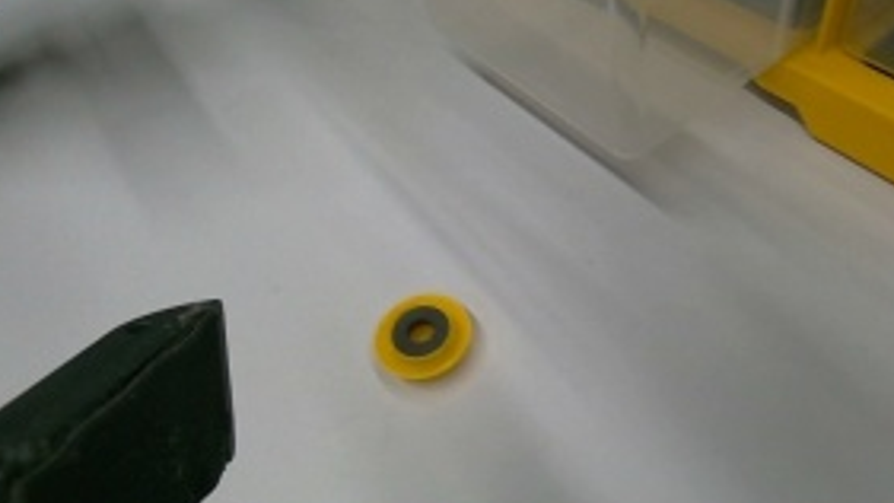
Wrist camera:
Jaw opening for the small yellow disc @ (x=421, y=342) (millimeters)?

The physical width of the small yellow disc @ (x=421, y=342) comes out to 29 mm.

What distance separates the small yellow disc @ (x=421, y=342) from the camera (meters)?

Measured from the camera, the small yellow disc @ (x=421, y=342) is 0.208 m away.

